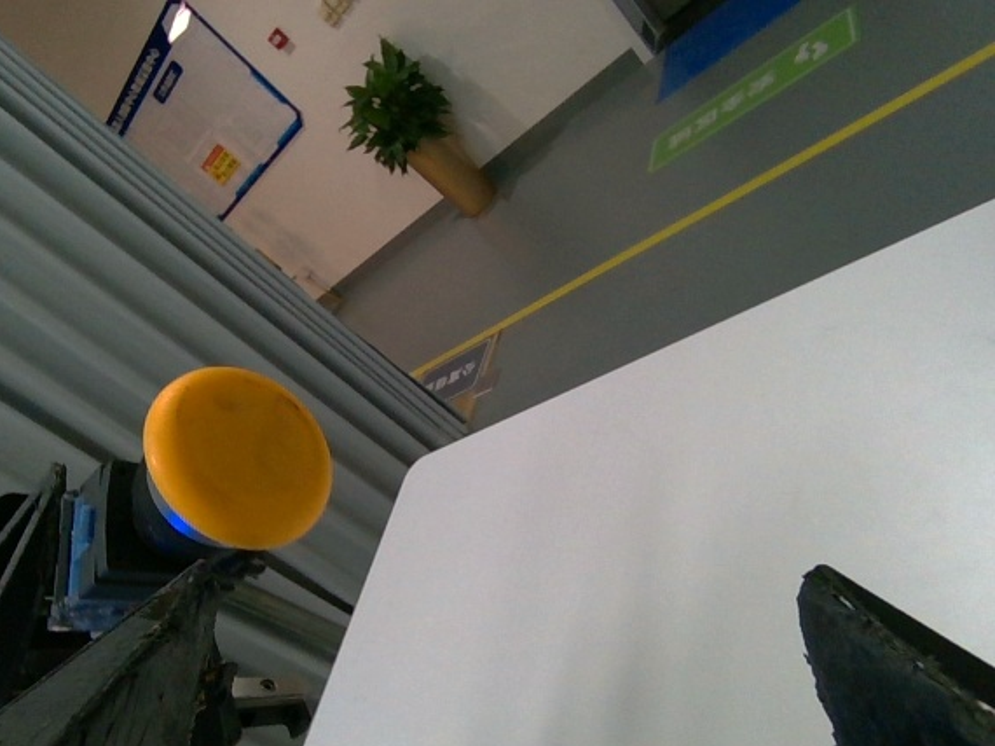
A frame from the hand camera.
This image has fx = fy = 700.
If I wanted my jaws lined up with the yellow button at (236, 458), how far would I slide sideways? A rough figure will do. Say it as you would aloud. Left forty-six millimetres.
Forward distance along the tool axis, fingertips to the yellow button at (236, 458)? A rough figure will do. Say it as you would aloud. Thirty-five millimetres.
